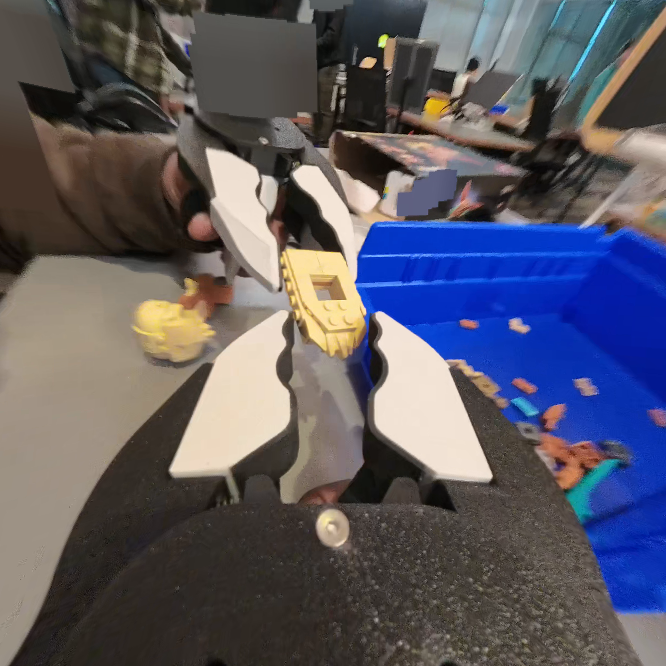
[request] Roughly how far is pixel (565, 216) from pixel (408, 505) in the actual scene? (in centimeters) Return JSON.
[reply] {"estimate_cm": 457.7}
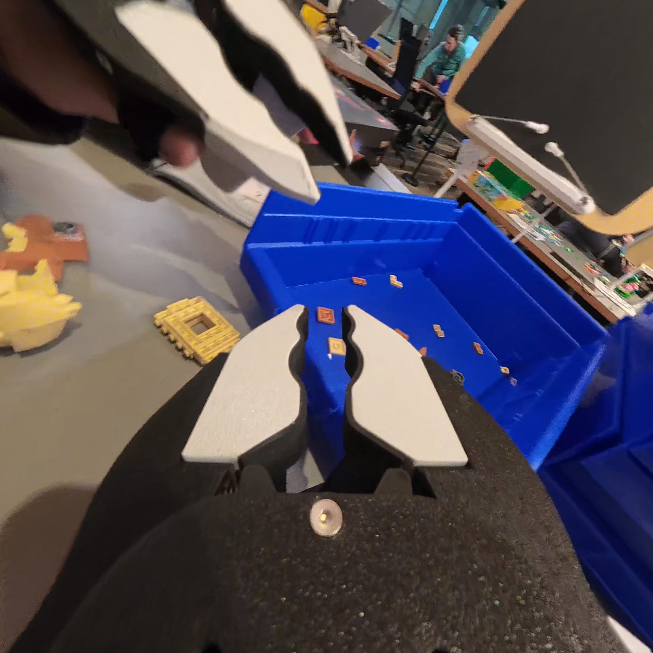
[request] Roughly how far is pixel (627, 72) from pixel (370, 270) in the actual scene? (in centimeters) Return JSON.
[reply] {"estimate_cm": 38.9}
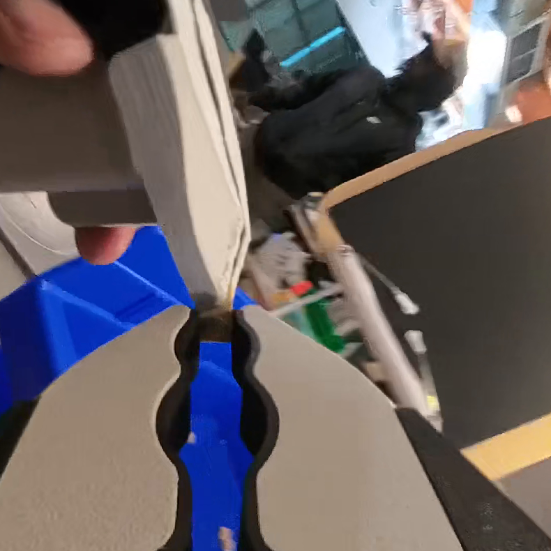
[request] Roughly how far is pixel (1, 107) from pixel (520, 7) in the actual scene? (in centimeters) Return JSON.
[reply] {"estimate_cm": 471.5}
